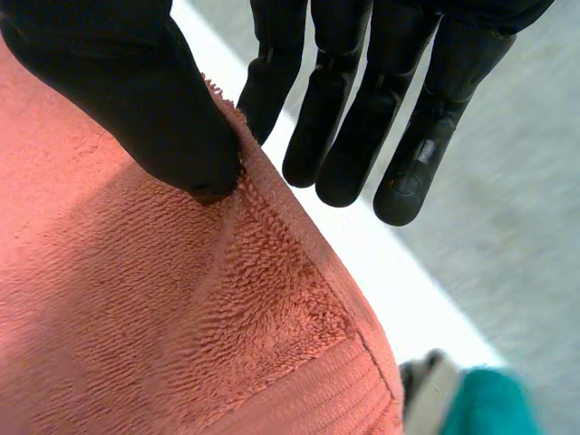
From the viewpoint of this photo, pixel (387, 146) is 62.0 centimeters away.
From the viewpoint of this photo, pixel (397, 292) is 52.3 centimeters away.
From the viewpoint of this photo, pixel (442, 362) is 35.0 centimeters away.
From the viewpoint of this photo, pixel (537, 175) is 51.6 centimeters away.
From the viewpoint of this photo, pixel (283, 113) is 69.2 centimeters away.
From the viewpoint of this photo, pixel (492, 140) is 53.5 centimeters away.
